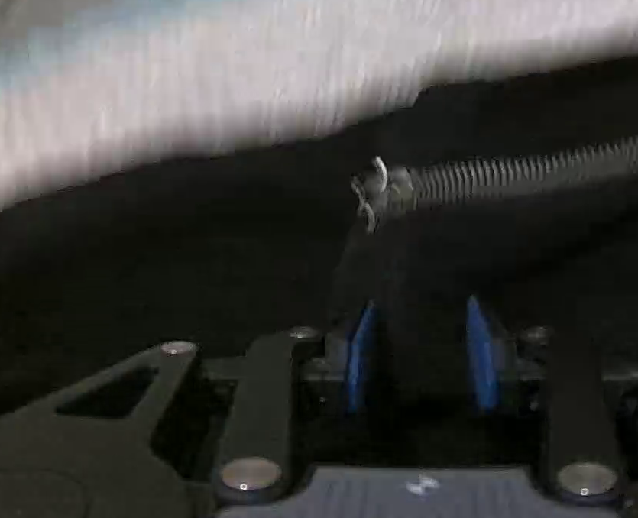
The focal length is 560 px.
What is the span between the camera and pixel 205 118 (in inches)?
14.74

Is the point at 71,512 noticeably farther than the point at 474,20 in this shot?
No

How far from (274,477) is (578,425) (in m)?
0.038

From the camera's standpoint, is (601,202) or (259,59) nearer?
(601,202)

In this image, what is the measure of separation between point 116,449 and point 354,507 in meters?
0.030

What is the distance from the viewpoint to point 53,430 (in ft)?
0.225

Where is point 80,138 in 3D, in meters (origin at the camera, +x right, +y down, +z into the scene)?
(-0.209, -0.095, 0.457)

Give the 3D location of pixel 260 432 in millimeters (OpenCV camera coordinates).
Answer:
(-8, 22, 72)

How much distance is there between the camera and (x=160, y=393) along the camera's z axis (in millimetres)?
81

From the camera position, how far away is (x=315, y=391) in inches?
3.72

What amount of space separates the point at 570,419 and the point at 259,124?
0.296 m

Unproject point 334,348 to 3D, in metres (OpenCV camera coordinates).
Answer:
(0.003, 0.016, 0.104)

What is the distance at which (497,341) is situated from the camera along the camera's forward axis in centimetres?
10.4

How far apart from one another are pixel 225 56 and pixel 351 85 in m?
0.156

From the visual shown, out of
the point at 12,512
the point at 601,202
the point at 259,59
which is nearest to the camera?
the point at 12,512

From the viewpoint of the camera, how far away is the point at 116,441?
2.67 inches

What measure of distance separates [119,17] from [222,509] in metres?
0.712

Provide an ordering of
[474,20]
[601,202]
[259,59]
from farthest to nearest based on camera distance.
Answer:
[259,59], [474,20], [601,202]

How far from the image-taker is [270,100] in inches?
13.84

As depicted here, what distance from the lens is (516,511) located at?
5.4cm

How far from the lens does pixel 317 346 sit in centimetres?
10.4

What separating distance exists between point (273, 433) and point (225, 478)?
0.010 metres

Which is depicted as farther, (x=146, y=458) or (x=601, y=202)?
(x=601, y=202)
